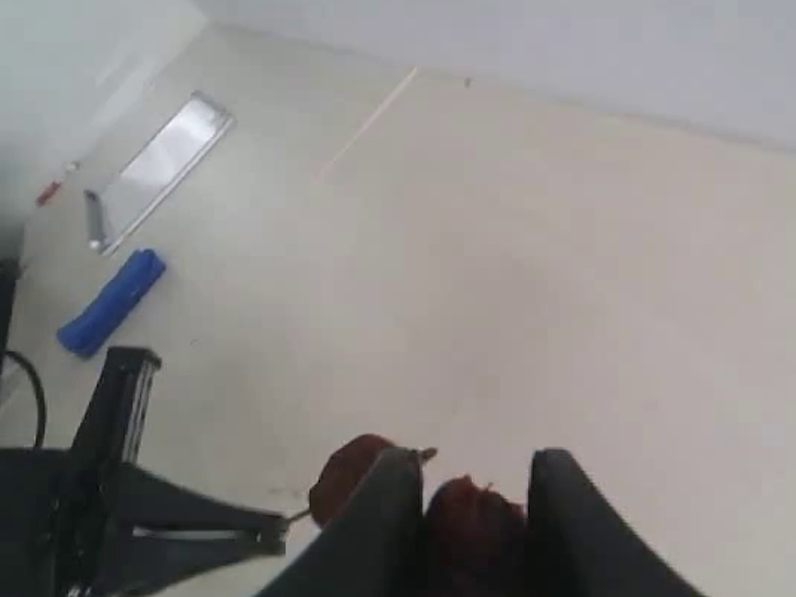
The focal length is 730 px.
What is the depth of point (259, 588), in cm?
45.1
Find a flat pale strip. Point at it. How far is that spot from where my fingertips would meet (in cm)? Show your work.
Where the fingertips would meet: at (470, 493), depth ≈ 12.0 cm
Flat pale strip: at (156, 171), depth ≈ 122.6 cm
Ahead = object depth − fingertip depth = 122.6 − 12.0 = 110.6 cm
Right of the fingertips ≈ -52.5 cm
Down from the fingertips ≈ -24.2 cm
Straight-line distance = √(ahead² + right² + down²) = √(110.6² + (-52.5)² + (-24.2)²) = 124.8 cm
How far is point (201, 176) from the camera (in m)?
1.079
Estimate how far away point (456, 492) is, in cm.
11.4
